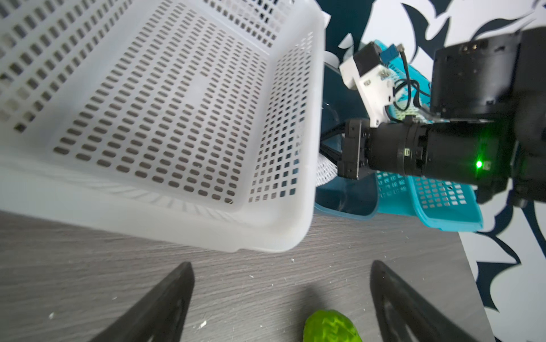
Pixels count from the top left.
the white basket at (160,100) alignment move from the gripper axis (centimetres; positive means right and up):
-14.3, 4.8
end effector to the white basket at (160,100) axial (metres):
0.178
